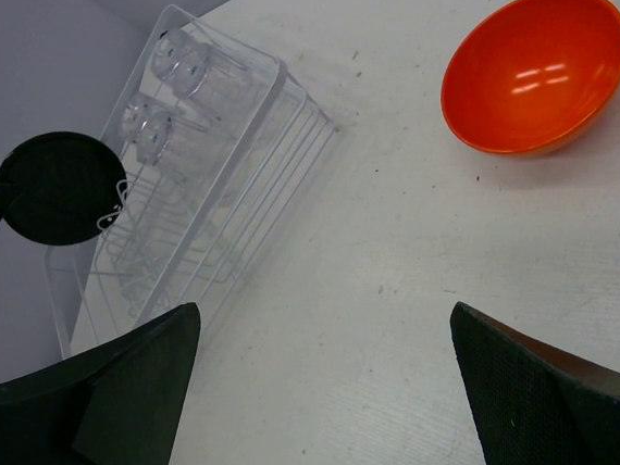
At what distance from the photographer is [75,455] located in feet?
0.248

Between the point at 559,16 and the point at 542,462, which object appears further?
the point at 559,16

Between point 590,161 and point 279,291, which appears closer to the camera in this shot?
point 590,161

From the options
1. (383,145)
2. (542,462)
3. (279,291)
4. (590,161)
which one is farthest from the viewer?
(279,291)

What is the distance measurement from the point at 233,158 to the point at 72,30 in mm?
637

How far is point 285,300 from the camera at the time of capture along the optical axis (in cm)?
43.4

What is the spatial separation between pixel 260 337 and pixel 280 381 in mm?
54

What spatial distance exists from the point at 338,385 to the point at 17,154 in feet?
1.450

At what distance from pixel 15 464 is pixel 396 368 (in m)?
0.302

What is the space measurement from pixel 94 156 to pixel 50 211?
0.086 metres

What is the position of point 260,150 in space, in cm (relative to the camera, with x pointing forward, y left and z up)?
(53.0, 6.0, 10.0)

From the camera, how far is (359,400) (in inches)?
13.69

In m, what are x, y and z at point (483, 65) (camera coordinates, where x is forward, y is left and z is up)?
(0.304, -0.124, 0.120)

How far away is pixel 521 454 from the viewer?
9.1 centimetres

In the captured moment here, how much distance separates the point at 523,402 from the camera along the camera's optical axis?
3.55 inches

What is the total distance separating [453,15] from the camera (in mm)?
385

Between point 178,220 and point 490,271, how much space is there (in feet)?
1.466

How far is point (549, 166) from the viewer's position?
0.294m

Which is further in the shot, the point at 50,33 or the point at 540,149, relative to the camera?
the point at 50,33

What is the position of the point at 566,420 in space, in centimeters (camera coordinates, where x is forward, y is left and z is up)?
(7.4, -4.6, -3.4)

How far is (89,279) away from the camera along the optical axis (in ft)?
2.558

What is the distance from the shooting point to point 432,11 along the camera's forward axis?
403 mm

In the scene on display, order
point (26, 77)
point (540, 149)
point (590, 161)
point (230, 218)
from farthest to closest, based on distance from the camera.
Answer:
point (26, 77) > point (230, 218) > point (590, 161) > point (540, 149)
